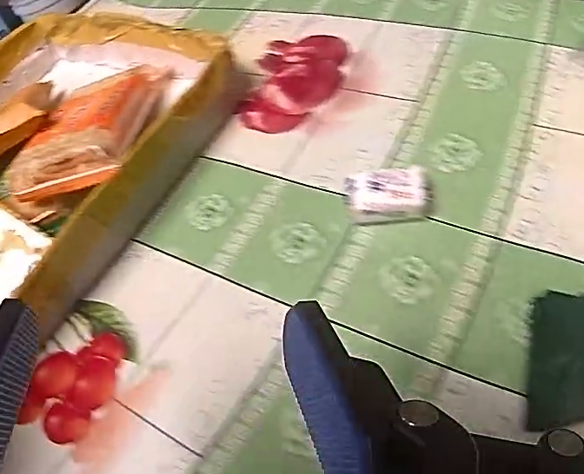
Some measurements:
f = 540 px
Q1. More than 30cm between the camera and pixel <523, 280>? Write 1 for yes and 0 for no.
A1. 0

Q2. From the camera, how far is pixel <155, 80>?
A2. 30cm

Q3. How far into the scene is pixel <102, 159>, counting from the camera?
A3. 23cm

Q4. Tell me the distance between the camera and pixel <329, 348>.
A4. 10cm

Q5. Estimate depth: pixel <25, 203>.
A5. 25cm

Q6. distance camera pixel <358, 61>
A6. 30cm

